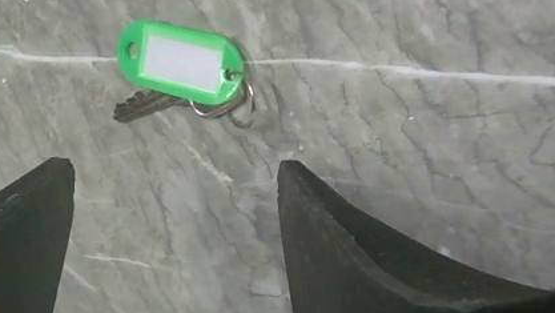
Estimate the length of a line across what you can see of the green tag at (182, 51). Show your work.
Actual size ≈ 2.2 cm
Endpoints: (174, 94), (187, 28)
Size in the image = √((187 − 174)² + (94 − 28)²) = 67 px
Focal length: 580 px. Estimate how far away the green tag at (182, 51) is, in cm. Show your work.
Depth = focal length × actual size ÷ size in the image = 580 × 2.2 ÷ 67 = 19.0 cm
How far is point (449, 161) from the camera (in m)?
0.152
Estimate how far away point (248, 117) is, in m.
0.180
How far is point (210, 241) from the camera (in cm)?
19.5
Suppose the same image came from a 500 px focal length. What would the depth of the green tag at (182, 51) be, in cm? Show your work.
Depth = focal length × actual size ÷ size in the image = 500 × 2.2 ÷ 67 = 16.4 cm
